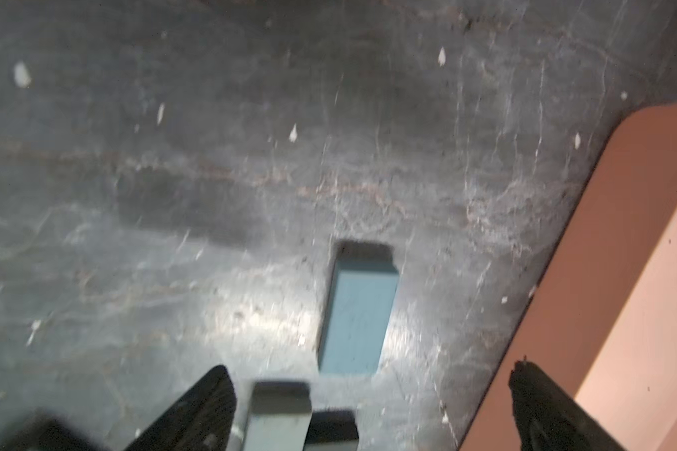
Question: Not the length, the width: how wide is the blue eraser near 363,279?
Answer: 25 mm

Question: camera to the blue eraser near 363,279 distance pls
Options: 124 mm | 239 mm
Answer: 124 mm

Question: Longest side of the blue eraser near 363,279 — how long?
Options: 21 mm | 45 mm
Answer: 45 mm

